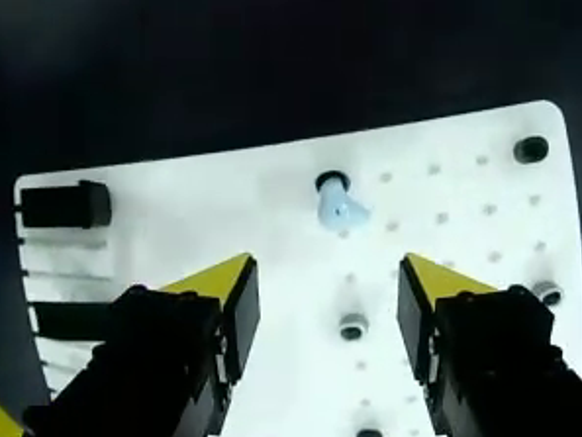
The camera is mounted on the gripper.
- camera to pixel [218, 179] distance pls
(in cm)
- 18.4 cm.
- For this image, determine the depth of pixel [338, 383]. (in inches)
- 7.0 in.
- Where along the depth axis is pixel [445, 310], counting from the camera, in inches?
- 3.4 in.
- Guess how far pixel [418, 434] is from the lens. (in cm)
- 17.0 cm.
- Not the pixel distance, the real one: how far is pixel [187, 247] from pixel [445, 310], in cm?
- 13.1 cm.
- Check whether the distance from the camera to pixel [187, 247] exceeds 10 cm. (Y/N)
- Y.
